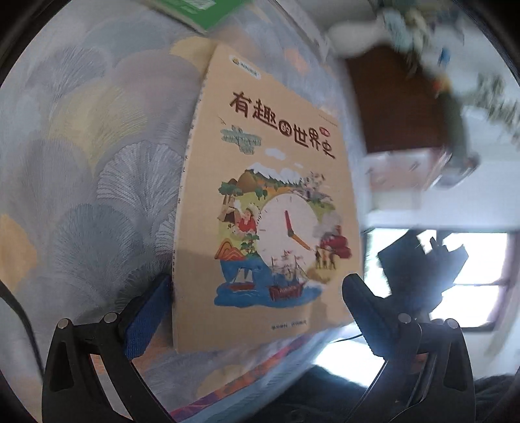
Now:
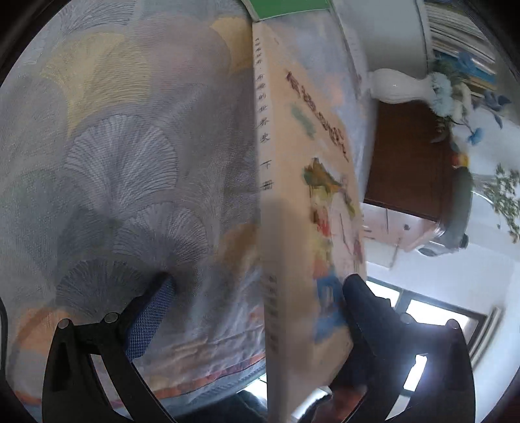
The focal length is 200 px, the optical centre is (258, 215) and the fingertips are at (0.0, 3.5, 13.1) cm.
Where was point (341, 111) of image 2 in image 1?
[310, 81]
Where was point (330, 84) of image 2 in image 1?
[291, 57]
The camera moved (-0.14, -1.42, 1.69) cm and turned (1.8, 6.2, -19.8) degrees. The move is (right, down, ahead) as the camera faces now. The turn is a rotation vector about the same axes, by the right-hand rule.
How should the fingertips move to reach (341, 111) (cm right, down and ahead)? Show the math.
In image 1: (310, 81)
Lens distortion: too large to triangulate
Depth ≈ 21.5 cm
Right of the camera ≈ 10.6 cm
Down from the camera ≈ -13.4 cm
From the fingertips = (right, down, depth) - fingertips = (10.6, -13.4, 21.5) - (0.0, 3.5, 13.1) = (10.6, -16.9, 8.4) cm
Between the fingers? no
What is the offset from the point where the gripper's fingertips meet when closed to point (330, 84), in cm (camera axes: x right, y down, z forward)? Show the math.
In image 1: (291, 57)
Lens distortion: too large to triangulate
Depth ≈ 17.9 cm
Right of the camera ≈ 8.1 cm
Down from the camera ≈ -14.8 cm
From the fingertips = (right, down, depth) - fingertips = (8.1, -14.8, 17.9) - (0.0, 3.5, 13.1) = (8.1, -18.3, 4.8) cm
Between the fingers? no
